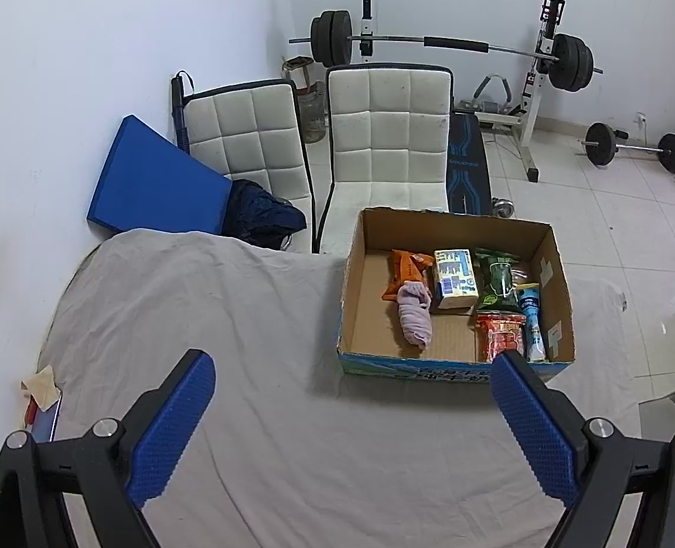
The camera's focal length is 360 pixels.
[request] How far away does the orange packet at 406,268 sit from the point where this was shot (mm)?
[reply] Roughly 605 mm.
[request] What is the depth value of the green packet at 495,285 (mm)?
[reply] Approximately 555 mm.
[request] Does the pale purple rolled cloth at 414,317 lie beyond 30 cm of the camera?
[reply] yes
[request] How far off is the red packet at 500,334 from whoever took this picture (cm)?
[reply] 51.6 cm or so.
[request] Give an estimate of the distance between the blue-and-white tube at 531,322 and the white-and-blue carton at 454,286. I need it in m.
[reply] approx 0.149 m
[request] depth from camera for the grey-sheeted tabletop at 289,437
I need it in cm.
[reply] It's 52.5 cm away.
